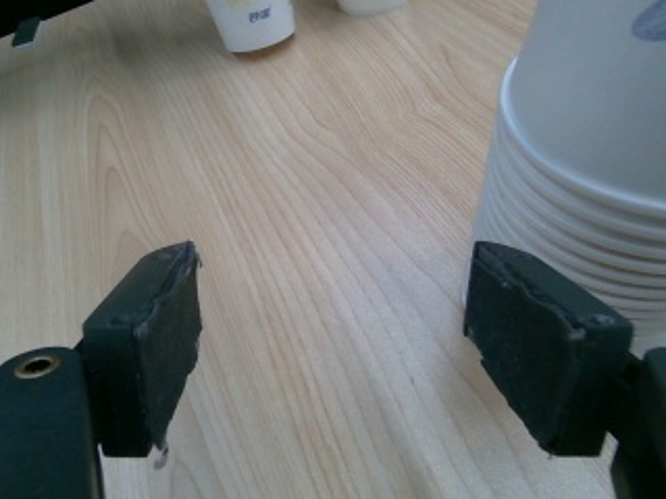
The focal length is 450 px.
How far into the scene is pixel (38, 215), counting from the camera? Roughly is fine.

26 cm

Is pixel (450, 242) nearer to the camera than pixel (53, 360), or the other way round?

pixel (53, 360)

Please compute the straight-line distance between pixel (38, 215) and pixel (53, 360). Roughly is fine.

24 cm

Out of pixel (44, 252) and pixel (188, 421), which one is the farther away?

pixel (44, 252)

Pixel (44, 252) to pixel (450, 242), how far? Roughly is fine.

22 cm

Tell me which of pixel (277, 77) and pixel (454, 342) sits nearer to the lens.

pixel (454, 342)

